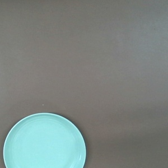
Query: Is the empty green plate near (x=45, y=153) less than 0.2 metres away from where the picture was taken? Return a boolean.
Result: False
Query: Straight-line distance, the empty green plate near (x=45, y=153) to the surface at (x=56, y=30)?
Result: 30.1 centimetres.
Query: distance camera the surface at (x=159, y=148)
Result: 56.4 centimetres.
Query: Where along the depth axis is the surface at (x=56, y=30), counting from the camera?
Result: 52.4 centimetres.
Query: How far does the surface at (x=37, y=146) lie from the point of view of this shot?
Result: 51.7 centimetres.
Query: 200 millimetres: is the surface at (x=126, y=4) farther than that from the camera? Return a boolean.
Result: True
